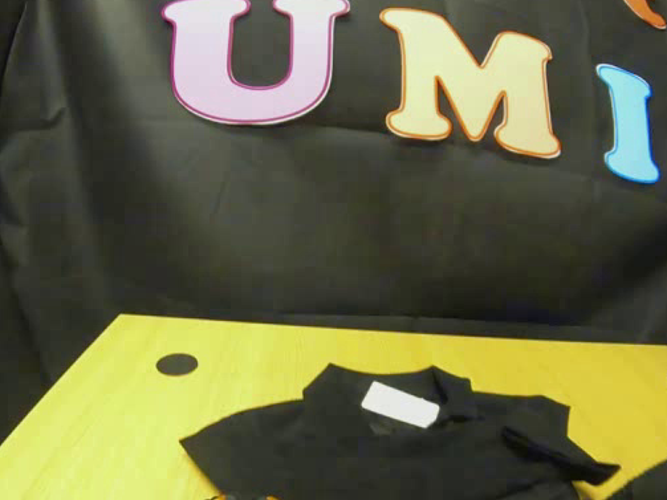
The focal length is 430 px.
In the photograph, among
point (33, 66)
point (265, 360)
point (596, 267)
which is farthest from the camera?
point (596, 267)

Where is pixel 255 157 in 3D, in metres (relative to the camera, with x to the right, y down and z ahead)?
(-0.116, -0.168, 0.642)

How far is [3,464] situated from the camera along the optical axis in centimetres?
23.3

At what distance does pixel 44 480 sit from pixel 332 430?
25.4 centimetres

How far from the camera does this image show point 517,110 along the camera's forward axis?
0.67m

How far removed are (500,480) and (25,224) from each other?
872 millimetres

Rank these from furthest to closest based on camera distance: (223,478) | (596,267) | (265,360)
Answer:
(596,267) → (265,360) → (223,478)

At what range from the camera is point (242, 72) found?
62.2cm

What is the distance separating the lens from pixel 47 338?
0.72m

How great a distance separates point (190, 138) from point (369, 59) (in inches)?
12.85

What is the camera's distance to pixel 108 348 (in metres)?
0.46

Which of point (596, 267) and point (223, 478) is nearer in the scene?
point (223, 478)

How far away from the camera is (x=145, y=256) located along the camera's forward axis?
0.67 m

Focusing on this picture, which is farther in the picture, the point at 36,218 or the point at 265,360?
the point at 36,218

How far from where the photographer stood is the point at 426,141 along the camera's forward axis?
25.94 inches

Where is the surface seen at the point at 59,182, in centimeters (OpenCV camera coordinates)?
(-49.7, -16.8, 66.0)

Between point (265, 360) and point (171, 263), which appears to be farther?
point (171, 263)

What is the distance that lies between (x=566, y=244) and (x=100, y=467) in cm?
83.2

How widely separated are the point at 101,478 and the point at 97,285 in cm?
55.4

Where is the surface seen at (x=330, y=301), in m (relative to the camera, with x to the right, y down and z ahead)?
(-0.004, 0.096, 0.693)

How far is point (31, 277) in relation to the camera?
2.245 feet

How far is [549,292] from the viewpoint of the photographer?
75.3 centimetres

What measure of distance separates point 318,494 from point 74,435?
0.23 m
